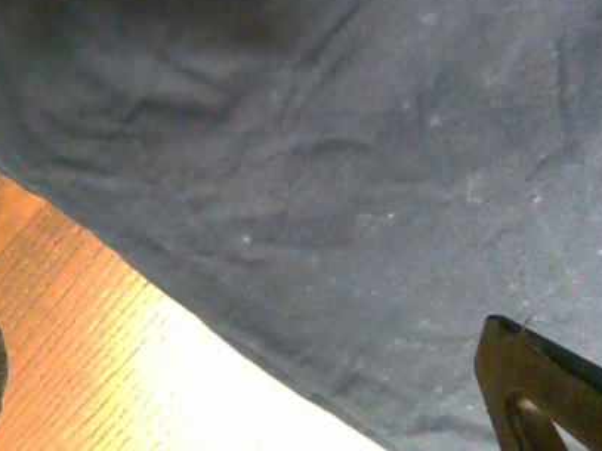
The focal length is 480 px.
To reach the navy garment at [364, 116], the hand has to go right.
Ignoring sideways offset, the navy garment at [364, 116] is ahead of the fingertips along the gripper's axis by 103 millimeters.
